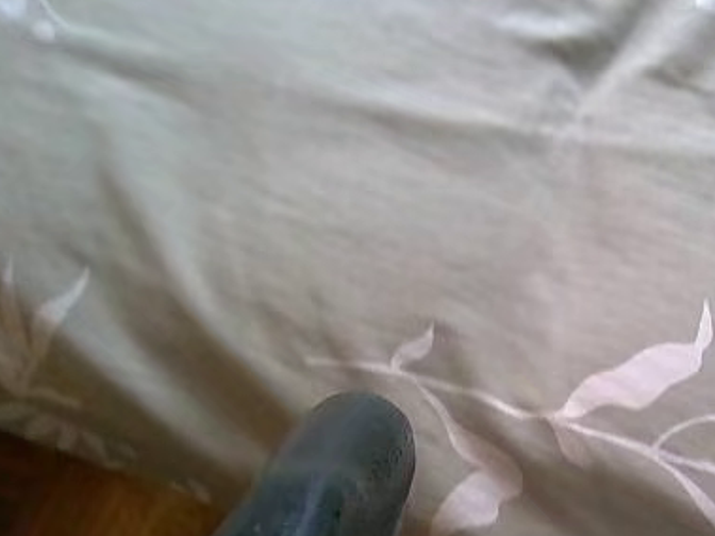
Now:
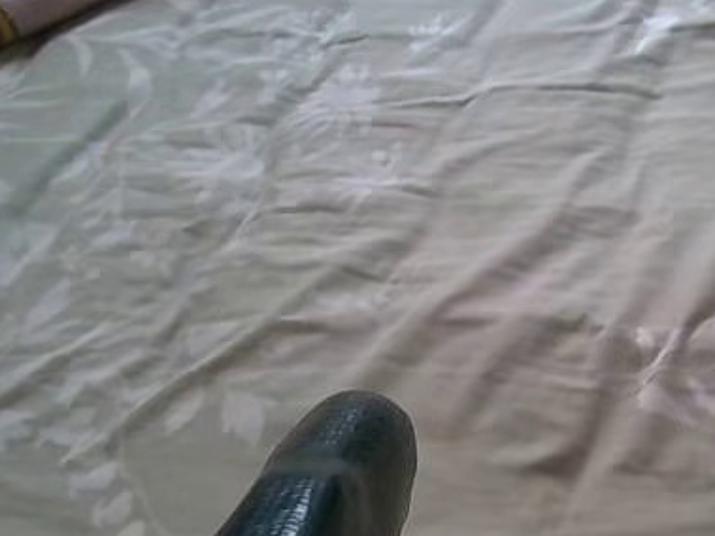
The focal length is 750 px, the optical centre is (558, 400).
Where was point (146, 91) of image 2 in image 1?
out of view
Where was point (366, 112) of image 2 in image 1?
out of view
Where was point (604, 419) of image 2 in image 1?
[648, 9]
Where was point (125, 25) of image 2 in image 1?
out of view
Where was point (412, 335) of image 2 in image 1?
out of view
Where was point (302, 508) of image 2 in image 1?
on the gripper
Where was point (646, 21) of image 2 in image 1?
out of view
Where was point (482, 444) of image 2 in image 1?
[488, 2]
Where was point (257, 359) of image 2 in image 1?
out of view
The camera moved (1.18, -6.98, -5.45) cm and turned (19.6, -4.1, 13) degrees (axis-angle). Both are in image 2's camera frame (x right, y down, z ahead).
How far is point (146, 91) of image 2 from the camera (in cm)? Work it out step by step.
In image 1: out of view, so can't triangulate
Depth ≈ 63.4 cm
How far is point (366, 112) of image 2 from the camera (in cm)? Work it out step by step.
In image 1: out of view, so can't triangulate
Depth ≈ 58.3 cm
